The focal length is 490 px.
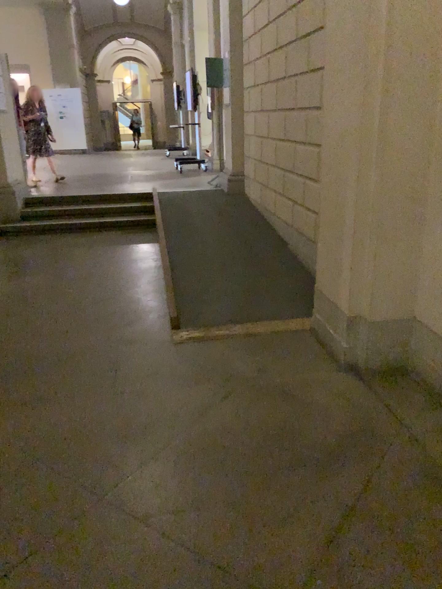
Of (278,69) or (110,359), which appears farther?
(278,69)

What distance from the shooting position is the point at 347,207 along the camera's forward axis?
109 inches

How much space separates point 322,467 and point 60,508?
1075 millimetres

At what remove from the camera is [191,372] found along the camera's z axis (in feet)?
9.50

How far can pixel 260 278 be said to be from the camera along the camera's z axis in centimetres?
424

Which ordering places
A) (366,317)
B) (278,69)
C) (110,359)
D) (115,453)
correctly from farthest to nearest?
1. (278,69)
2. (110,359)
3. (366,317)
4. (115,453)

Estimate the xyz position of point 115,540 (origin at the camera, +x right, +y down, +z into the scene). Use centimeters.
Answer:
(-37, 90, 175)

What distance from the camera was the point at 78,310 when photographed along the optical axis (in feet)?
12.8

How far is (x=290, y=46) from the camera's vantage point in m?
4.40

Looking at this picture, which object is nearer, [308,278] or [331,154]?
[331,154]

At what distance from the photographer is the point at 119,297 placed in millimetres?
4148

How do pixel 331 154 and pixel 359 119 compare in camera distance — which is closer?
pixel 359 119

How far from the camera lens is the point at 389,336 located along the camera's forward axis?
2768mm

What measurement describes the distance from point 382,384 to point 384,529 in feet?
3.38

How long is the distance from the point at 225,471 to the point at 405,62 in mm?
2046

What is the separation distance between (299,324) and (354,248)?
0.89 m

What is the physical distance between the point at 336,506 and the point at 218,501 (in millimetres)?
450

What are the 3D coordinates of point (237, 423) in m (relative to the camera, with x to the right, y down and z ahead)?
(0.08, 0.66, 2.40)

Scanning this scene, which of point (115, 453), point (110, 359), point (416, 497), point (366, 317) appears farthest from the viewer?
point (110, 359)

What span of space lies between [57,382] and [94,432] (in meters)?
0.60

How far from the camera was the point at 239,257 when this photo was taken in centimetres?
469

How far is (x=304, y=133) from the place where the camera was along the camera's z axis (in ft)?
14.1

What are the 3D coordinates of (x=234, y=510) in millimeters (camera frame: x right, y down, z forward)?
(56, 848, 1866)
